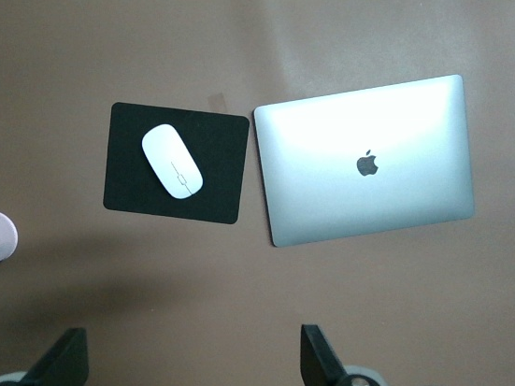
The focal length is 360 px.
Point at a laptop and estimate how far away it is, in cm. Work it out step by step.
Pixel: (366, 161)
Edges: (262, 177), (467, 145)
Size in pixels = √((467 - 262)² + (177 - 145)²) = 207 px
Physical size ≈ 30.1 cm
Depth = focal length · physical size / size in pixels = 360 · 30.1 / 207 = 52.3 cm
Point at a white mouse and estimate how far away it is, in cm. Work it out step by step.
Pixel: (166, 153)
Edges: (152, 128), (190, 195)
Size in pixels = √((190 - 152)² + (195 - 128)²) = 77 px
Physical size ≈ 11.0 cm
Depth = focal length · physical size / size in pixels = 360 · 11.0 / 77 = 51.4 cm
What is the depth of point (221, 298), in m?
0.563
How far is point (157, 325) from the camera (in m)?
0.571
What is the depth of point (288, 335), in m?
0.567
